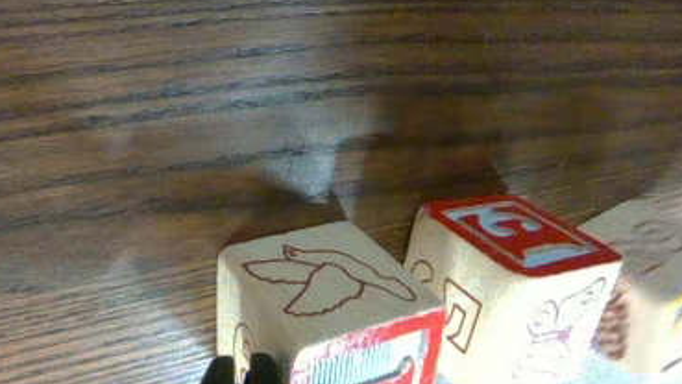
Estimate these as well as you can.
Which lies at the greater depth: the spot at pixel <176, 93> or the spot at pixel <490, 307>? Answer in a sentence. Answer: Of the spot at pixel <176, 93> and the spot at pixel <490, 307>, the one with the larger depth is the spot at pixel <490, 307>.
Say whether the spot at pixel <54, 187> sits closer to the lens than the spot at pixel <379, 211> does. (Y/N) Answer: Y
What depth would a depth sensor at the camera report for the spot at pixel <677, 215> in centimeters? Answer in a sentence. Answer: The distance between the lens and the spot at pixel <677, 215> is 19.8 centimeters.
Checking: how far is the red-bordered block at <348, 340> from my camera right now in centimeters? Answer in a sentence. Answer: The camera sees the red-bordered block at <348, 340> at a depth of 9.3 centimeters.
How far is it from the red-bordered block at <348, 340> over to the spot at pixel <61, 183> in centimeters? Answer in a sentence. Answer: In the real scene, the red-bordered block at <348, 340> and the spot at pixel <61, 183> are separated by 5.1 centimeters, point to point.
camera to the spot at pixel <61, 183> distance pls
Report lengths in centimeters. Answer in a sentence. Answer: The spot at pixel <61, 183> is at a depth of 9.0 centimeters.
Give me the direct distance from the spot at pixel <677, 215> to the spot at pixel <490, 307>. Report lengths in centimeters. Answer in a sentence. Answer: A string stretched from the spot at pixel <677, 215> to the spot at pixel <490, 307> would measure 10.9 centimeters.
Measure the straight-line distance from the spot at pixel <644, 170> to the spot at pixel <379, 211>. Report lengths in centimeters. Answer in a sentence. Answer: The spot at pixel <644, 170> and the spot at pixel <379, 211> are 8.8 centimeters apart.
